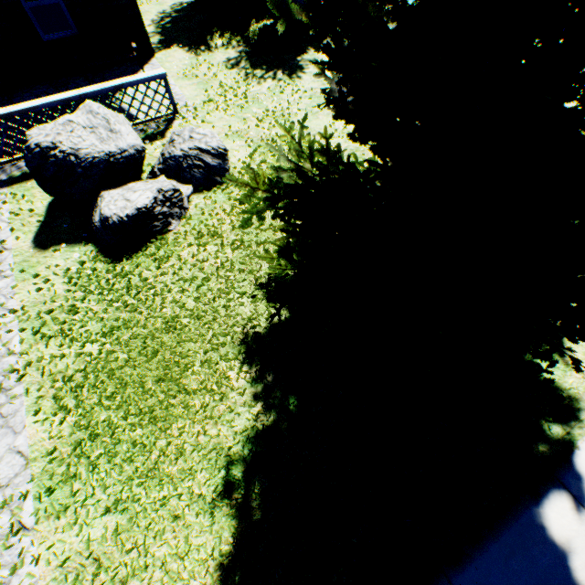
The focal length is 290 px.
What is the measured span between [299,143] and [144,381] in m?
4.20

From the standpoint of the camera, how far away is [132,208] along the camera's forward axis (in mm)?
5422

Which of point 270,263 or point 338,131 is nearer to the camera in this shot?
point 270,263

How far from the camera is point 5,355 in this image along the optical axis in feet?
15.1

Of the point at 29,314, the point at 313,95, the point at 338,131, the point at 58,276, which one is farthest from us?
the point at 313,95

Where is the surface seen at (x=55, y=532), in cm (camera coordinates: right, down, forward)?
(-274, 277, 338)

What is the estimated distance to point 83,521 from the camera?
3.47 m

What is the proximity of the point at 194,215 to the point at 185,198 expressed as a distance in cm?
39

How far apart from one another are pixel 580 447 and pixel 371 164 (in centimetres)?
437

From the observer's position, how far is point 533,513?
335 cm

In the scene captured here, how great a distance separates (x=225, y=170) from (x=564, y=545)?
7.99m

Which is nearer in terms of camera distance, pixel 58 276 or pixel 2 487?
pixel 2 487

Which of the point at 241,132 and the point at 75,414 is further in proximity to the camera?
the point at 241,132

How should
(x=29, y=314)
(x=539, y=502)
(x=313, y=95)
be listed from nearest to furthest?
1. (x=539, y=502)
2. (x=29, y=314)
3. (x=313, y=95)

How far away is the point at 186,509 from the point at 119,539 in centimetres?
79

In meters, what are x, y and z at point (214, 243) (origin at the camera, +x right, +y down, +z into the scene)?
(-1.52, -0.95, 5.71)

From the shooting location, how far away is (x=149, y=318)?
484 cm

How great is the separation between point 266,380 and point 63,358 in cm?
321

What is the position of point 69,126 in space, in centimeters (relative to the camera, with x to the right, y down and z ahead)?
(-428, -317, 560)

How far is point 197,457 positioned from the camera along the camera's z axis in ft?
12.5

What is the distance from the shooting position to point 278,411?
161 inches

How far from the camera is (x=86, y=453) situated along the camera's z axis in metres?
3.84

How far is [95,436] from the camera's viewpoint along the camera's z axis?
390 cm
